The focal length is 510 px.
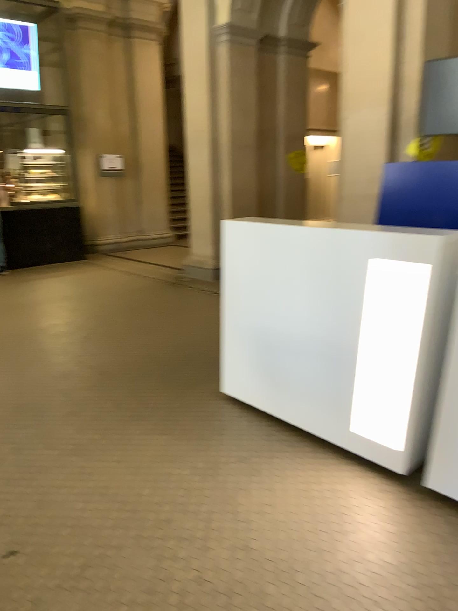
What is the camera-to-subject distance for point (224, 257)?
9.76 ft

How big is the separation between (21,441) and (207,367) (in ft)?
4.75

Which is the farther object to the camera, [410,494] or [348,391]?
[348,391]

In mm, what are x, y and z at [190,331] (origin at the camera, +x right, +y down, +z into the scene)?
(-362, 259, 4703)

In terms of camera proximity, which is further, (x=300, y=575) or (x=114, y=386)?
(x=114, y=386)

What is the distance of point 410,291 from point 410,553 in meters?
1.03

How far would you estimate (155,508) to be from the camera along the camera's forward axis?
2.23 meters

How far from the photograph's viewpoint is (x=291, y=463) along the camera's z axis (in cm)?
256

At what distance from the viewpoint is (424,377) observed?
7.29 ft

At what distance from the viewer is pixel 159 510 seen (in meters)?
2.22

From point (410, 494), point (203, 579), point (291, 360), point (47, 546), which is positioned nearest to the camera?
point (203, 579)

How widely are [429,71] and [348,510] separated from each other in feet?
10.6

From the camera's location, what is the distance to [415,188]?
146 inches

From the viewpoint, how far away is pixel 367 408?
2477mm

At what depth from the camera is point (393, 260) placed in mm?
2162

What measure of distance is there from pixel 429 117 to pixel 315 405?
96.9 inches

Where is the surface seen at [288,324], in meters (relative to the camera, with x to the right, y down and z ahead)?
(0.31, 0.11, 2.72)

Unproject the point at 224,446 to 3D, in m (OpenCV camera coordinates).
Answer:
(-0.03, 0.76, 2.73)

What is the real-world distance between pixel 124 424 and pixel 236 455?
0.74 m

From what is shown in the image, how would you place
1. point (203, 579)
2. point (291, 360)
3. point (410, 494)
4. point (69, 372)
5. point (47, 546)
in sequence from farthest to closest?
1. point (69, 372)
2. point (291, 360)
3. point (410, 494)
4. point (47, 546)
5. point (203, 579)

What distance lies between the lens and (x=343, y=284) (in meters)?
2.39

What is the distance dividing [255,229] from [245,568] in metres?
1.63

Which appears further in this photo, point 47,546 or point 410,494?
point 410,494
